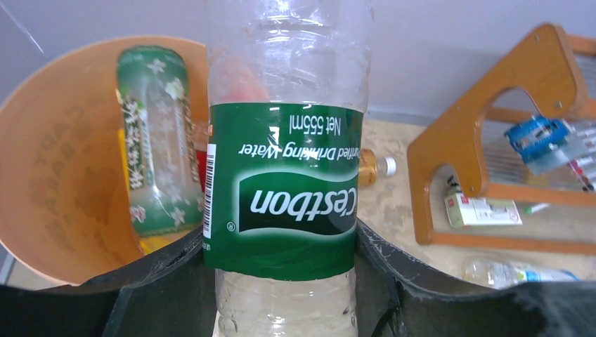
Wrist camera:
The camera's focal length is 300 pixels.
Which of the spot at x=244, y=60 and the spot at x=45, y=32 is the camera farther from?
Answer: the spot at x=45, y=32
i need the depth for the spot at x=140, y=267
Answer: 8 centimetres
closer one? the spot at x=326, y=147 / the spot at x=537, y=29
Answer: the spot at x=326, y=147
